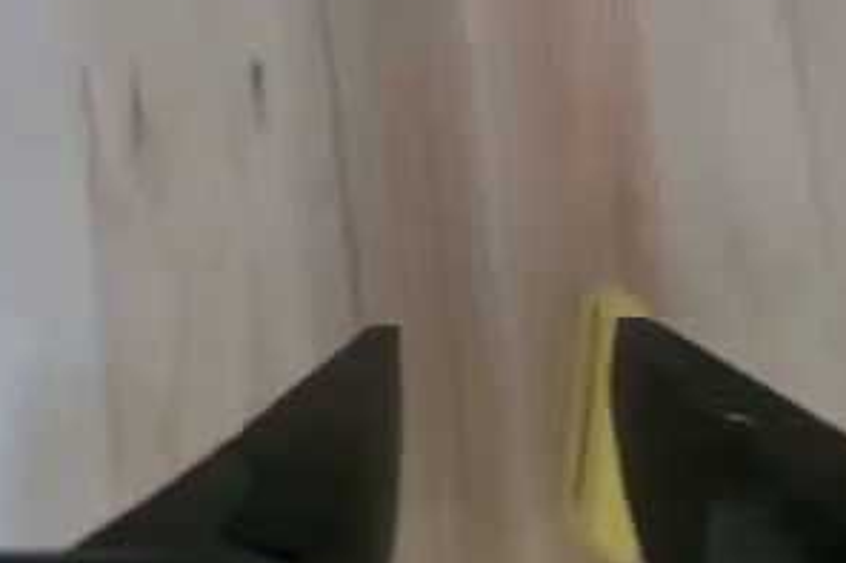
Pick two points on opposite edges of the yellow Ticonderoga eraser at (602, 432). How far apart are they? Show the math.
Actual size ≈ 6.0 cm
Endpoints: (597, 552), (610, 289)
Size in pixels = √((610 − 597)² + (552 − 289)²) = 263 px
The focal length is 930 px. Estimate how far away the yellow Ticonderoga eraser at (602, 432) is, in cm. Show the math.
Depth = focal length × actual size ÷ size in pixels = 930 × 6.0 ÷ 263 = 21.2 cm
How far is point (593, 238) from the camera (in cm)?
22.3
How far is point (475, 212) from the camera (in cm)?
21.7
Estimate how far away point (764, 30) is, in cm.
24.2
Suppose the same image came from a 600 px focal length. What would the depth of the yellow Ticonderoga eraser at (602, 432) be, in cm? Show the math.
Depth = focal length × actual size ÷ size in pixels = 600 × 6.0 ÷ 263 = 13.7 cm
